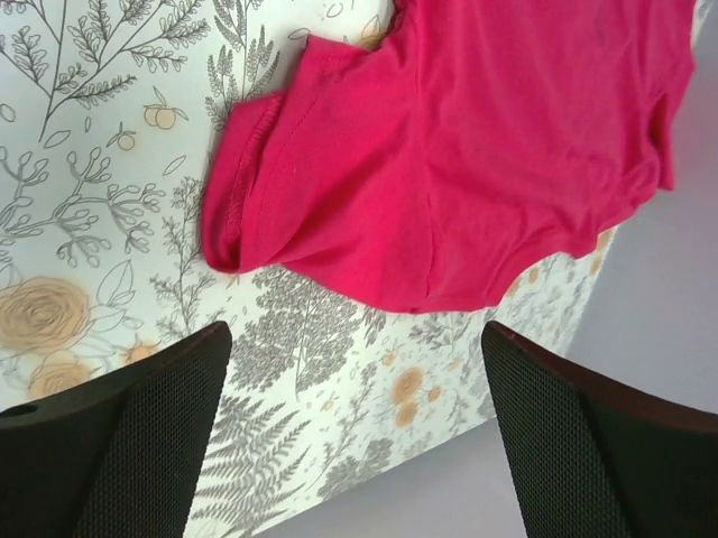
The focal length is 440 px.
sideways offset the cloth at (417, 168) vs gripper 4.0 centimeters right.
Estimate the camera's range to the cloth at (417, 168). 29.9 centimeters.
